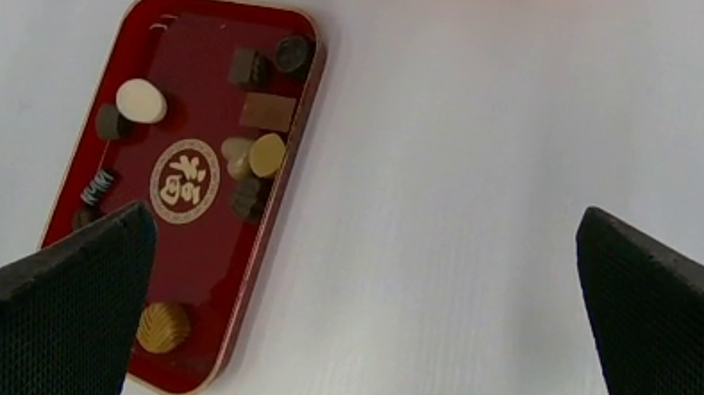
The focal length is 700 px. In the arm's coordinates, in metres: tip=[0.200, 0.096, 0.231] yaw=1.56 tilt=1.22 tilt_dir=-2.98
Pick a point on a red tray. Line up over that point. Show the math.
Red tray: at (177, 40)
Where the gripper would land: (560, 294)
Gap right in the image: about -0.247 m
Gap up in the image: about 0.177 m
Image right, in the arm's axes = (cos(yaw), sin(yaw)) = (cos(1.56), sin(1.56)) = (0.011, 1.000)
Image up, in the arm's axes = (-sin(yaw), cos(yaw)) = (-1.000, 0.011)
Move = gap right * image right + gap up * image up = -0.247 * (0.011, 1.000) + 0.177 * (-1.000, 0.011) = (-0.180, -0.245) m
Target = tip + move = (0.200, 0.096) + (-0.180, -0.245) = (0.020, -0.149) m
Length of the move = sqrt((-0.180)^2 + (-0.245)^2) = 0.304 m
Already lined up (within 0.02 m)? 0.304 >= 0.02, so no
